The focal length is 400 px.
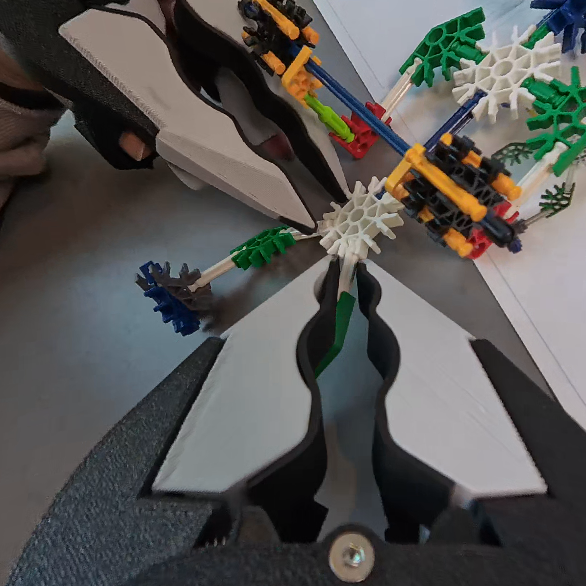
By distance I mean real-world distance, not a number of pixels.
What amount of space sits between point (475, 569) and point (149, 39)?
0.174 metres

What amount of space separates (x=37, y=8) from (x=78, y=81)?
0.024 m

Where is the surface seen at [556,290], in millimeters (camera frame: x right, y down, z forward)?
(94, -1, 125)

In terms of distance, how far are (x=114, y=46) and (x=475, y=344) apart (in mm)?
148

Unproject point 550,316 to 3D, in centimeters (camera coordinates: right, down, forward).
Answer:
(9.1, 0.8, 12.4)

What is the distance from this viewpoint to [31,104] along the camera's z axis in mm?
260

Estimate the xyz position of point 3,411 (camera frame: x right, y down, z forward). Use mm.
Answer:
(-175, 76, 278)

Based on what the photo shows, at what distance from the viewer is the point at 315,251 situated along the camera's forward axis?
0.605 feet

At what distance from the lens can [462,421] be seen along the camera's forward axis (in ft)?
0.230

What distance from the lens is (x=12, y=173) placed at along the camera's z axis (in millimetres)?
307

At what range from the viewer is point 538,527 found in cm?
5.3

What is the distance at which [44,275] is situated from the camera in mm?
296

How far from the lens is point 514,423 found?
0.068 metres

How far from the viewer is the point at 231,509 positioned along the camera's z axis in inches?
2.48

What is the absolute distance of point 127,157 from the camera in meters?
0.176
